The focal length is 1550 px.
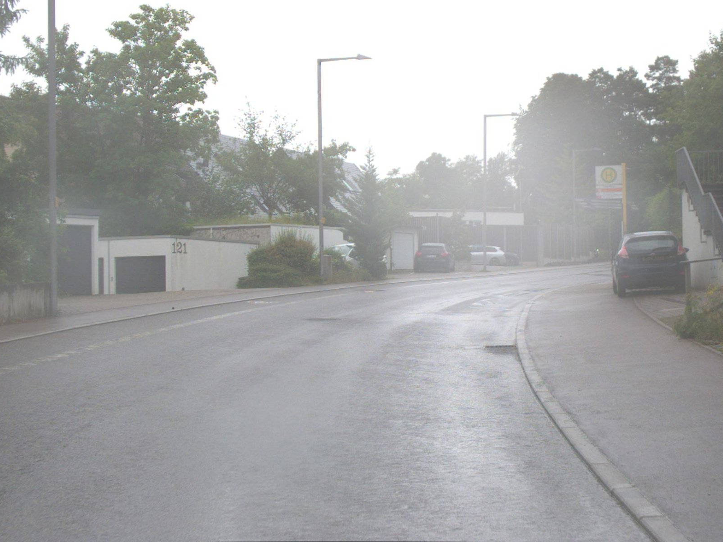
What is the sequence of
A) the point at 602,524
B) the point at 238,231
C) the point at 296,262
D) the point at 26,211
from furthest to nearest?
the point at 238,231 > the point at 296,262 > the point at 26,211 > the point at 602,524

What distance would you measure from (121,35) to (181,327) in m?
38.5

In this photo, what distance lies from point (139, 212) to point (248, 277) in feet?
29.3

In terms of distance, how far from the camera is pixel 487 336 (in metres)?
26.5

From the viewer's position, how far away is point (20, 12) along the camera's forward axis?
98.1 ft

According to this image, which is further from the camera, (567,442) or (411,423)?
(411,423)

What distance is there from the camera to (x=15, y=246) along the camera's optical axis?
91.5 feet

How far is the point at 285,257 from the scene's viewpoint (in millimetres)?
54839

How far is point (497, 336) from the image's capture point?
2643cm

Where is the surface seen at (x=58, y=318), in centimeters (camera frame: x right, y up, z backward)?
(-577, -90, -2941)

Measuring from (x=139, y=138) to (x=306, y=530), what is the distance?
205 feet

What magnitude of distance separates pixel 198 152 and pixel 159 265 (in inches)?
467

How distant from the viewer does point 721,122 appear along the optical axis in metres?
43.3

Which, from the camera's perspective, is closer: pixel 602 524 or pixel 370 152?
pixel 602 524

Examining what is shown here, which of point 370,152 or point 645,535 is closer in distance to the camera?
point 645,535

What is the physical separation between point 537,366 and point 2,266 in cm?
1195

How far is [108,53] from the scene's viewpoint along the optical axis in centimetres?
6563

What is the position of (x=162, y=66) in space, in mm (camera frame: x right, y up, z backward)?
(-8476, 8692, -65967)

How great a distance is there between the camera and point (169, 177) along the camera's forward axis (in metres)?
68.9

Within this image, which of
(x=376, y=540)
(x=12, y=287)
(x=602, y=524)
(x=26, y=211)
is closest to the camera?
(x=376, y=540)

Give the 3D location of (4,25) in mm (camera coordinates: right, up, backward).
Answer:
(-7009, 4787, -30276)

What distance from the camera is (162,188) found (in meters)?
66.1

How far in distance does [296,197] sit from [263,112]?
451 centimetres
